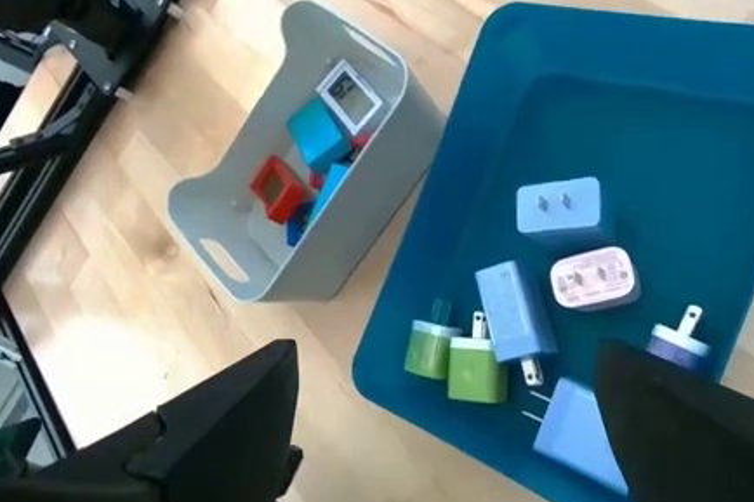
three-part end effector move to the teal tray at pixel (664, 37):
Right 5.3 in, up 2.6 in, forward 9.4 in.
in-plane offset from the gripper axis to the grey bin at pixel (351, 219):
Left 1.7 in, down 1.9 in.
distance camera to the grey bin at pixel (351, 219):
15.1 in.
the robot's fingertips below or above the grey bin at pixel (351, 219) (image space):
Below.
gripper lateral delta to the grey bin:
Left 1.7 in.
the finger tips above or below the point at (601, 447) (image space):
Above.
